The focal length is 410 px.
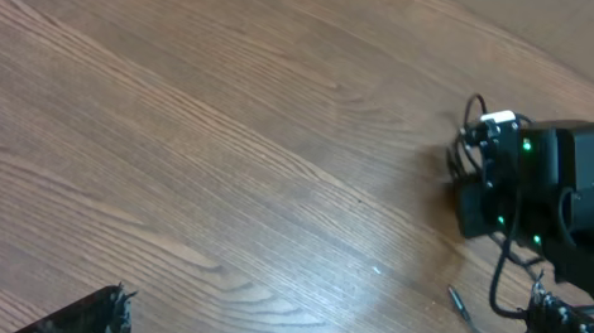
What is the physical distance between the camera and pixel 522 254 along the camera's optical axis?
51.5 centimetres

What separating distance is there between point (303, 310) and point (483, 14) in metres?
0.539

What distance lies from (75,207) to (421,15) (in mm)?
543

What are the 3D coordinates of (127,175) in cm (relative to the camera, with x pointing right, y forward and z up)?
(-19.3, 48.8, -1.1)

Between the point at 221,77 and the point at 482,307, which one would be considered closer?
the point at 482,307

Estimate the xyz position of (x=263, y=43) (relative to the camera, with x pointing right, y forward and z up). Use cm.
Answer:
(-4.5, 57.1, 16.9)

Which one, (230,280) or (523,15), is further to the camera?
(523,15)

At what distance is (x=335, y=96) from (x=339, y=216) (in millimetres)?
166

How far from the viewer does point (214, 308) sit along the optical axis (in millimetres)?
452

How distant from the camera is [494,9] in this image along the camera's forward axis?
62.8 centimetres

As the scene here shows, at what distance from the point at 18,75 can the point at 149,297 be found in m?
0.307

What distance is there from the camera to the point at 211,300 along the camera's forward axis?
454 mm

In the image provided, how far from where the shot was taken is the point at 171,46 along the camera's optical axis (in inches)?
21.72

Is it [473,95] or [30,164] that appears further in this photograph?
[473,95]

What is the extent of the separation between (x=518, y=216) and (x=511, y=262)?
17.7 centimetres

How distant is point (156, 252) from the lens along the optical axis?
46.4 cm

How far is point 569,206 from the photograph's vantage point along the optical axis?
1.017 ft

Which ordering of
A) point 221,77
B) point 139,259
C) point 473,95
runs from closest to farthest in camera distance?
point 139,259 < point 221,77 < point 473,95

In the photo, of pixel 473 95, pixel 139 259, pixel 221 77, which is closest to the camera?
pixel 139 259

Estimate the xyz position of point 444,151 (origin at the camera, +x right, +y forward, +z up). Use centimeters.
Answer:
(20.4, 55.2, 2.0)

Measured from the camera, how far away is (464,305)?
0.483m

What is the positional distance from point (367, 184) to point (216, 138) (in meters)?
0.196

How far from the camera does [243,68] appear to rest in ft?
1.818
